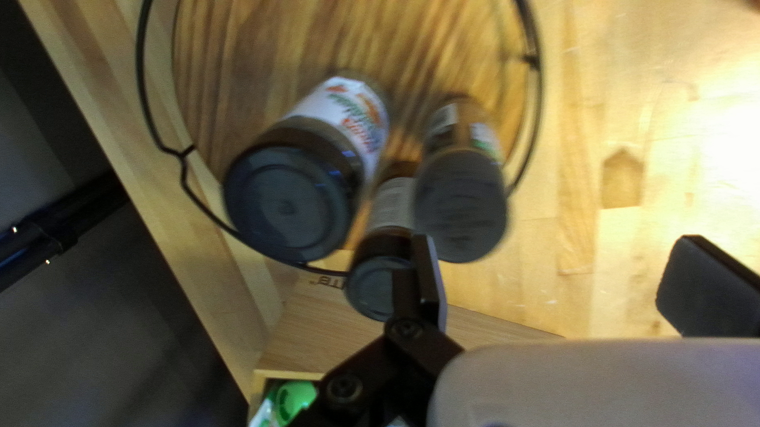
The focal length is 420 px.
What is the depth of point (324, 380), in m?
0.097
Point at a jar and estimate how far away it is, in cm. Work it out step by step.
Position in the image: (297, 178)
Edges: (255, 141), (361, 188)
Apparent size = sqrt((361 - 255)^2 + (188 - 141)^2) = 116 px
Real size: about 4.5 cm
Depth = focal length * real size / apparent size = 420 * 4.5 / 116 = 16.3 cm
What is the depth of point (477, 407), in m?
0.070
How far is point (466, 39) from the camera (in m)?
0.239
